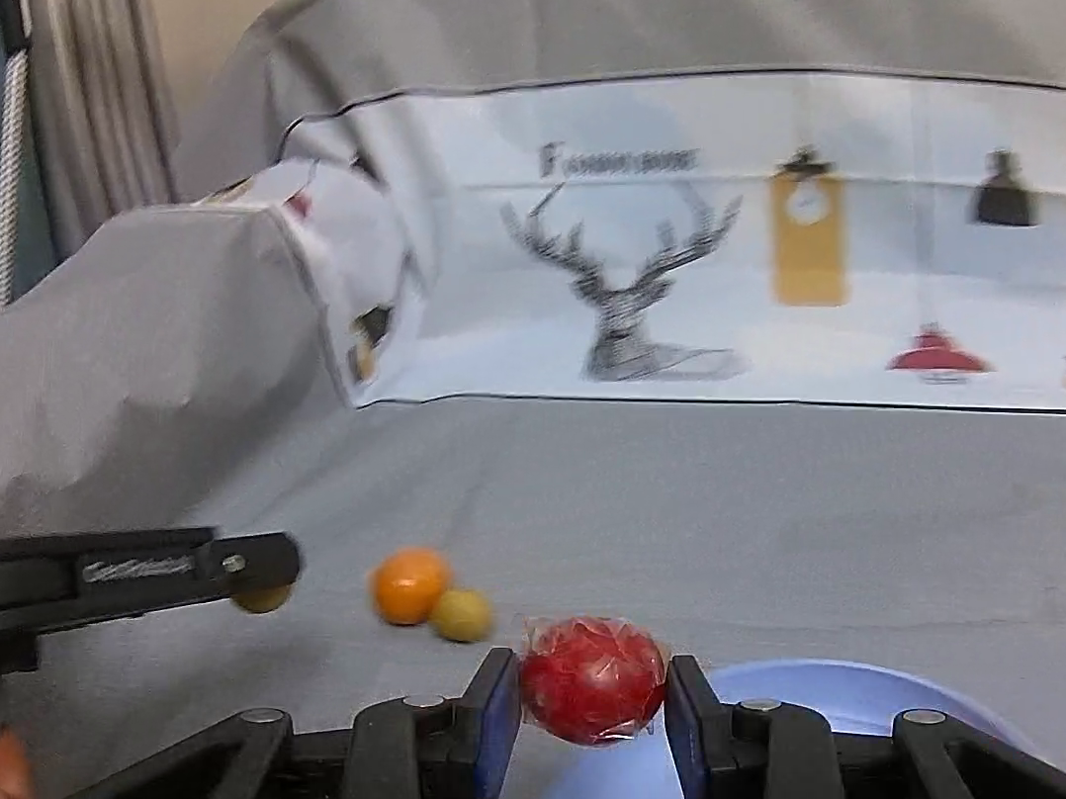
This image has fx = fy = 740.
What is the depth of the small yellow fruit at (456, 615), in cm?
35.8
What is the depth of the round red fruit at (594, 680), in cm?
14.5
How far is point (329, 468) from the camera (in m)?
0.49
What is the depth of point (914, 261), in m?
0.55
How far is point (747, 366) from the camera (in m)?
0.55
